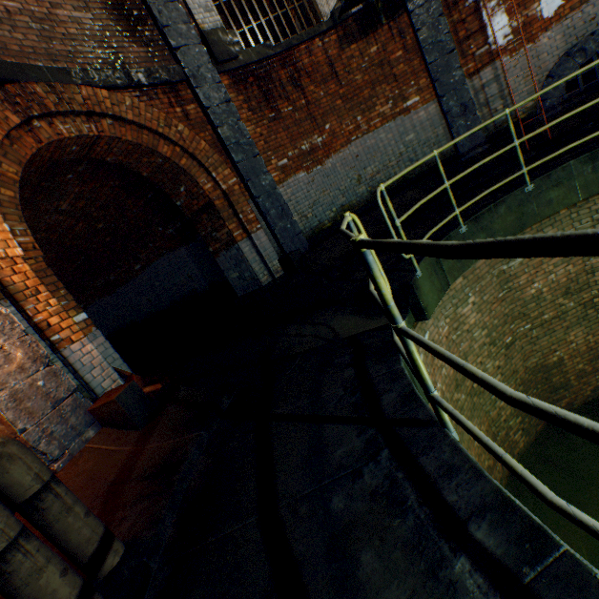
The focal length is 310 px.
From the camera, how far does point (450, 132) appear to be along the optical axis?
25.9 ft

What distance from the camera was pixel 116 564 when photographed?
1.94 metres

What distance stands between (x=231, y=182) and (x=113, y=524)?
5824 millimetres

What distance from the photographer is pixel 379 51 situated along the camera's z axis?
294 inches

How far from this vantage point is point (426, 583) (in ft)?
3.91

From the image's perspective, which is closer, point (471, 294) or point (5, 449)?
point (5, 449)

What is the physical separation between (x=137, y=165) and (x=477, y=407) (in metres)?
7.91

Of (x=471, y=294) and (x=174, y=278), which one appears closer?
(x=471, y=294)

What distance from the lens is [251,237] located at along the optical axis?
6.64 m

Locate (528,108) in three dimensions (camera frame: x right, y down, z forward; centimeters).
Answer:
(565, -471, 752)

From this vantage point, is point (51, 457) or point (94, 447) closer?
point (51, 457)

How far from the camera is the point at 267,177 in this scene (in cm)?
685

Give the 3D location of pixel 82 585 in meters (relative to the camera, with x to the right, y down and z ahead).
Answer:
(-1.20, 1.58, 1.68)

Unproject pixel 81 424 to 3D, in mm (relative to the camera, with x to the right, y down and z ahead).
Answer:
(-2292, 1318, 3208)

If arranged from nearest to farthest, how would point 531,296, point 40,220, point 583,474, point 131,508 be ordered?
point 131,508
point 531,296
point 583,474
point 40,220

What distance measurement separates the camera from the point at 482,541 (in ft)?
4.01

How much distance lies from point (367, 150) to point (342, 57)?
2174mm

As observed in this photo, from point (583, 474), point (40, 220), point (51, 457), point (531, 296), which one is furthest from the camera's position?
point (40, 220)

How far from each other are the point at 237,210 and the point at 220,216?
1.18 ft

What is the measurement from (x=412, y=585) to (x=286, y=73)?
28.9ft

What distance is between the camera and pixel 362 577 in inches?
51.9

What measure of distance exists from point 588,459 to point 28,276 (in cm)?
1116

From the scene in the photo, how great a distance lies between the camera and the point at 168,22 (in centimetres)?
586
